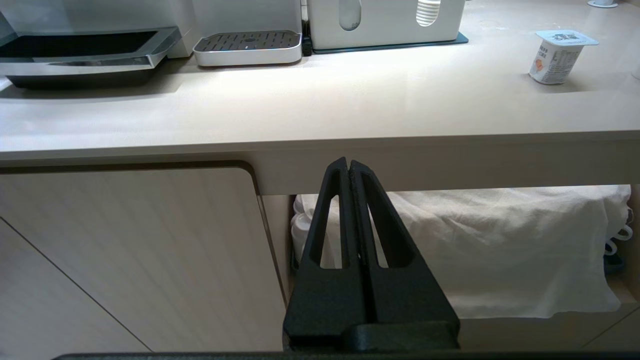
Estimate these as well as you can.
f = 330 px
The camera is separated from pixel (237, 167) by 426 millimeters.
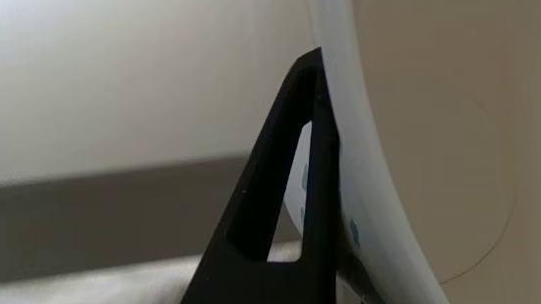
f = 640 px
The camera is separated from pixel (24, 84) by 527 millimeters.
